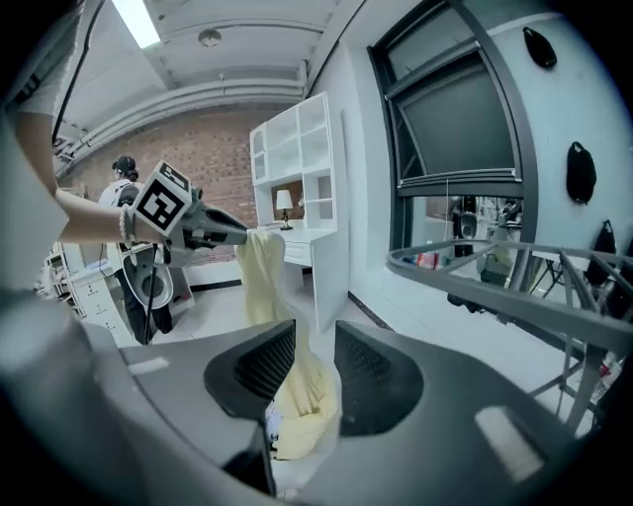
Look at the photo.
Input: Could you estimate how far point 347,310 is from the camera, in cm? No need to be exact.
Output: 132
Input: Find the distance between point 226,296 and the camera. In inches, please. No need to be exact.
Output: 64
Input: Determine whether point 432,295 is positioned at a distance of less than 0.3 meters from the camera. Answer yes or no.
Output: no
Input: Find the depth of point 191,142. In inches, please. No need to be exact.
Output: 53
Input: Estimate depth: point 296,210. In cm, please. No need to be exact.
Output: 166
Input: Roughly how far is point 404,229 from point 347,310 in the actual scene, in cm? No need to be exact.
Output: 89
